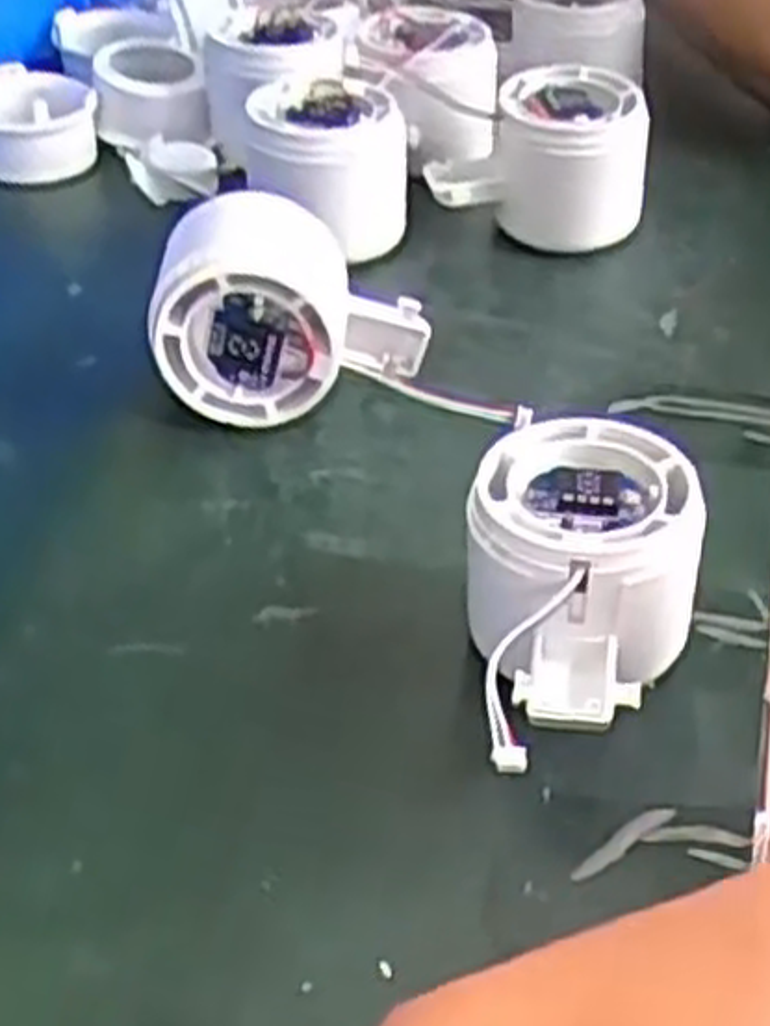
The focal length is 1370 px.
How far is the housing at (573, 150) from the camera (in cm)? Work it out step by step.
Endpoints: (572, 66), (572, 256)
Real size ≈ 7.4 cm
Apparent size = 256 − 66 = 190 px
Depth = focal length × real size ÷ apparent size = 1370 × 7.4 ÷ 190 = 53.4 cm
